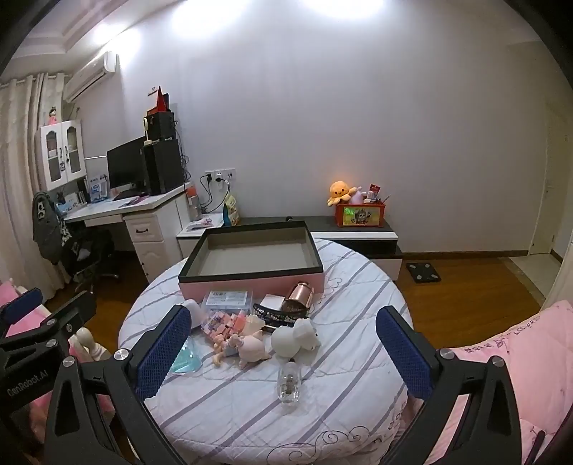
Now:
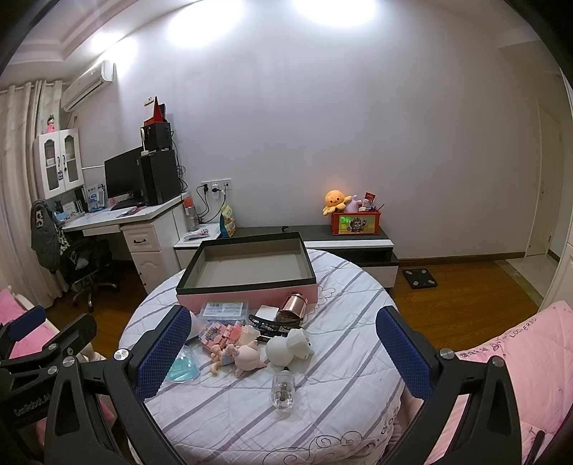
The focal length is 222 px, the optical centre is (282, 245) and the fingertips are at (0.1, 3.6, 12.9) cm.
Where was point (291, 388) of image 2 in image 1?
[297, 380]
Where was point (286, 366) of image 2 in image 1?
[292, 358]
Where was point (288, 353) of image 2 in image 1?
[294, 344]
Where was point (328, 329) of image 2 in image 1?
[335, 320]
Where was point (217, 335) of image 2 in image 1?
[221, 325]
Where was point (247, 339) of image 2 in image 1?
[252, 329]
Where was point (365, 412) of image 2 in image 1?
[373, 406]
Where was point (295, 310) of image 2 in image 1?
[301, 300]
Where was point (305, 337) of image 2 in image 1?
[312, 328]
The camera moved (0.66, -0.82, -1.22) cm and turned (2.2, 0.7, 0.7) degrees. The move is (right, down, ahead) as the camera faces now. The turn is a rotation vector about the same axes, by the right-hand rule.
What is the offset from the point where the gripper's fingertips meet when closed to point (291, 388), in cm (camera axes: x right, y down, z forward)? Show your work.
Match in image 1: (297, 380)
Lens distortion: too large to triangulate
Depth ≈ 24.7 cm
Right of the camera ≈ 1.2 cm
Down from the camera ≈ 18.8 cm
From the fingertips = (right, down, depth) − fingertips = (1.2, 18.8, 24.7) − (0.1, 3.6, 12.9) = (1.1, 15.2, 11.8) cm
Between the fingers? no
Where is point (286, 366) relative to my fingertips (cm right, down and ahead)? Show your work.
Match in image 1: (292, 358)
Lens distortion: too large to triangulate
Depth ≈ 29.7 cm
Right of the camera ≈ 0.7 cm
Down from the camera ≈ 18.3 cm
From the fingertips = (right, down, depth) − fingertips = (0.7, 18.3, 29.7) − (0.1, 3.6, 12.9) = (0.6, 14.7, 16.8) cm
Between the fingers? no
